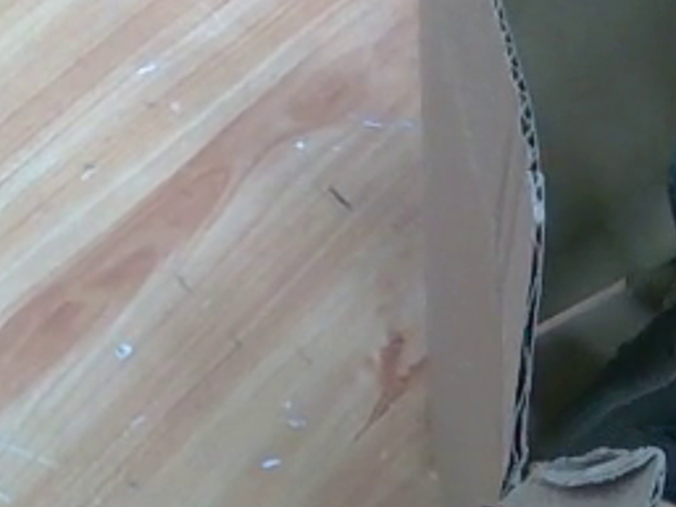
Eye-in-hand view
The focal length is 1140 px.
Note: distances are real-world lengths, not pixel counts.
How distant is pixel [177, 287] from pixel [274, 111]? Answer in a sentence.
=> In the real scene, pixel [274, 111] and pixel [177, 287] are separated by 55 mm, point to point.
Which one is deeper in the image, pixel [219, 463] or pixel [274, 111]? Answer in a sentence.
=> Of the two, pixel [274, 111] and pixel [219, 463], the farther is pixel [274, 111].
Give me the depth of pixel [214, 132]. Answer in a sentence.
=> Pixel [214, 132] sits 288 mm from the camera.
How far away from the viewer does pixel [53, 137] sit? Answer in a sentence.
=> In camera coordinates, pixel [53, 137] has a depth of 281 mm.
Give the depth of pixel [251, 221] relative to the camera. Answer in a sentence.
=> The depth of pixel [251, 221] is 278 mm.
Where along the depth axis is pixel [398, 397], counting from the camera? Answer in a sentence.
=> The distance between the camera and pixel [398, 397] comes out to 262 mm.
